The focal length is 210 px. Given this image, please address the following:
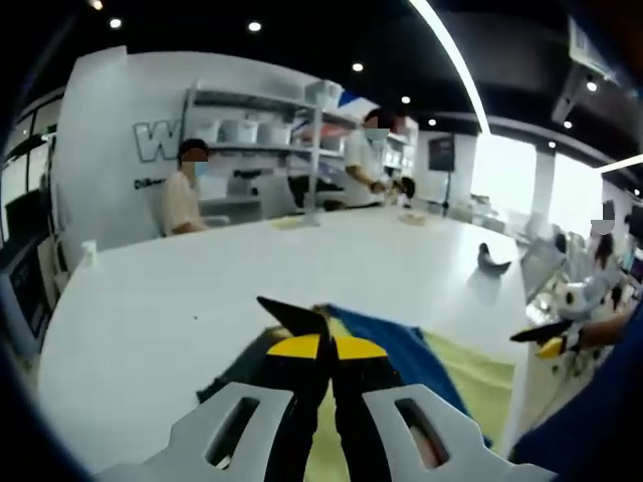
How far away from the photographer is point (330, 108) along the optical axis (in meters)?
2.459

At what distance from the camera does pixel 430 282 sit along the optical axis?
1.948ft

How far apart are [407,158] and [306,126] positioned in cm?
266.7

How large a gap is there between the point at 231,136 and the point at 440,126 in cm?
537.3

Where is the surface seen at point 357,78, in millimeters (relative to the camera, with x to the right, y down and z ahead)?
(582, -3103, 3200)

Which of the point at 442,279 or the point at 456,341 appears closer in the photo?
the point at 456,341

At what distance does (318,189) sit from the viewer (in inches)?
115.11

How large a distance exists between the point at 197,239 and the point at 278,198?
1137 millimetres

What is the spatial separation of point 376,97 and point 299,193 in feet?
9.546

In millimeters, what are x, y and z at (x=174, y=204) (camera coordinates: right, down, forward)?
(-908, -219, 1027)

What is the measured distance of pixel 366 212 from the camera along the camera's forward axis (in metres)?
1.540

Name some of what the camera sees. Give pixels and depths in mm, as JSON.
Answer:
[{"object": "garment", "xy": [442, 367], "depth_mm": 285}]

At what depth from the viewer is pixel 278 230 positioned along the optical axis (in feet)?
3.142

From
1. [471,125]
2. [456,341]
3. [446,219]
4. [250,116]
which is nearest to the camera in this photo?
[456,341]

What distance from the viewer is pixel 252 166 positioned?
262.4 centimetres

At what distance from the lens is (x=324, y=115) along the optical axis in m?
2.520

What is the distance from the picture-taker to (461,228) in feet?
4.533

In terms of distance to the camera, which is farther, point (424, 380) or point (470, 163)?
point (470, 163)
